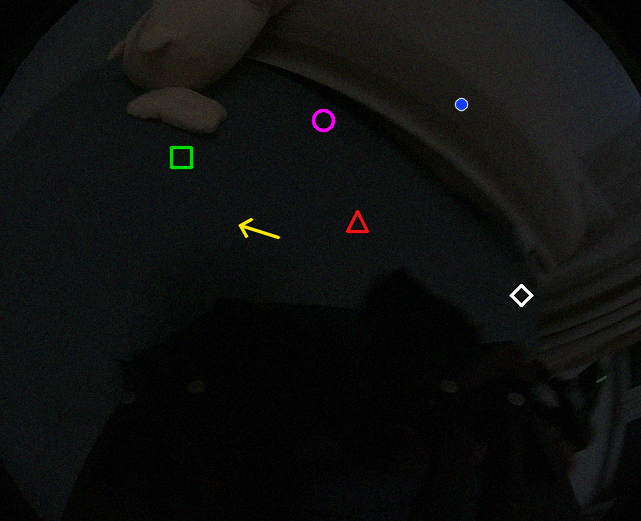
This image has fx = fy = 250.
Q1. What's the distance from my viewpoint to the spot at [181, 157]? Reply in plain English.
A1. Estimated at 19.0 cm.

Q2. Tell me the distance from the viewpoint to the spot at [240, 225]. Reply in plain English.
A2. About 20.0 cm.

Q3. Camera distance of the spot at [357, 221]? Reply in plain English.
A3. Depth: 27.6 cm.

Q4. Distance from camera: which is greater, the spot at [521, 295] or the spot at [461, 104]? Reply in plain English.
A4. The farther one is the spot at [521, 295].

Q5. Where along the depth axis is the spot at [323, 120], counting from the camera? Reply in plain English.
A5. 32.6 cm from the camera.

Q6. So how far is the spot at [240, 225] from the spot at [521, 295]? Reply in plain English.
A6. Just about 83.3 cm.

